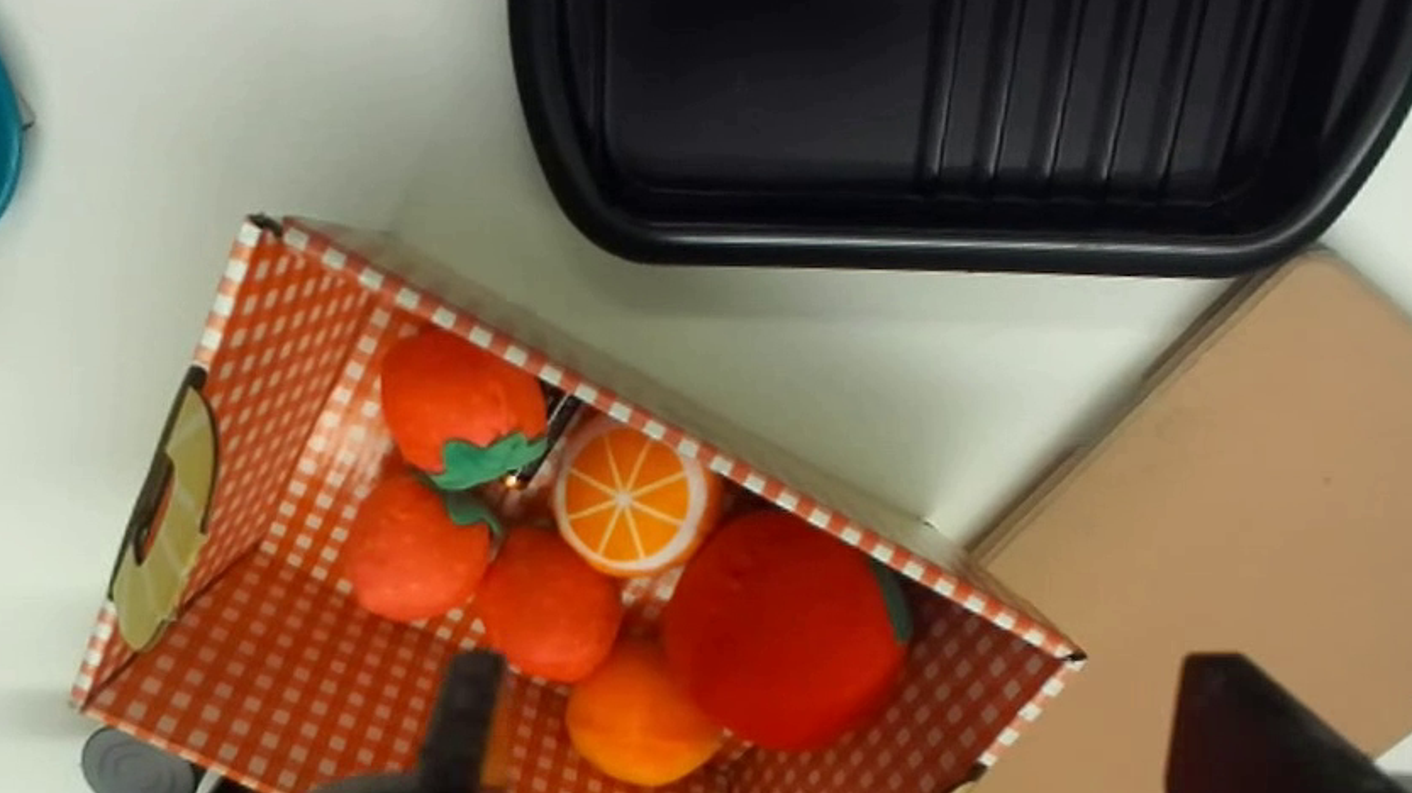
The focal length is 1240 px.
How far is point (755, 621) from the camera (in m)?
0.393
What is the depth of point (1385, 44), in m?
0.349
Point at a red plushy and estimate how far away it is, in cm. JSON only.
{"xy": [787, 622], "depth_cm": 39.0}
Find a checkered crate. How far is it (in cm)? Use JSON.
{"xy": [244, 670], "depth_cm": 43.3}
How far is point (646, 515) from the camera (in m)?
0.408
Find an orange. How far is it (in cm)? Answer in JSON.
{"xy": [636, 495], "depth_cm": 40.7}
